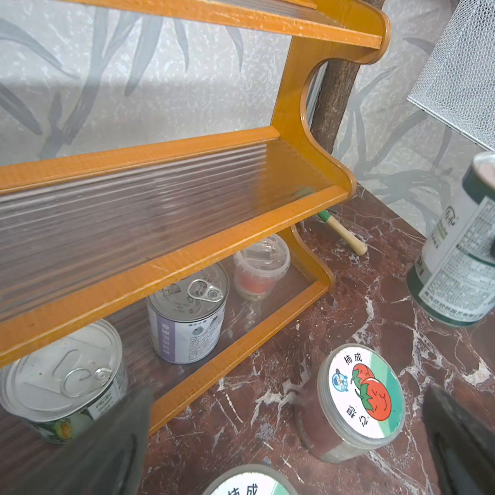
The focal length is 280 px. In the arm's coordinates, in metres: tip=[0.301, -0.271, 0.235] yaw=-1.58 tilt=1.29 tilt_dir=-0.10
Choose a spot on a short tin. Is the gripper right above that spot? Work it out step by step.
Short tin: at (62, 382)
Going straight down, the gripper lands at: (225, 478)
Offset right in the image ≈ -0.125 m
Offset up in the image ≈ 0.048 m
Image right, in the arm's axes = (cos(yaw), sin(yaw)) = (cos(-1.58), sin(-1.58)) = (-0.009, -1.000)
Image up, in the arm's axes = (-sin(yaw), cos(yaw)) = (1.000, -0.009)
Move = offset right · image right + offset up · image up = -0.125 · (-0.009, -1.000) + 0.048 · (1.000, -0.009) = (0.049, 0.125) m
Target = tip + move = (0.301, -0.271) + (0.049, 0.125) = (0.350, -0.146) m
Distance to move = √(0.049² + 0.125²) = 0.134 m
Lined up (within 0.02 m)? 0.134 ≥ 0.02, so no
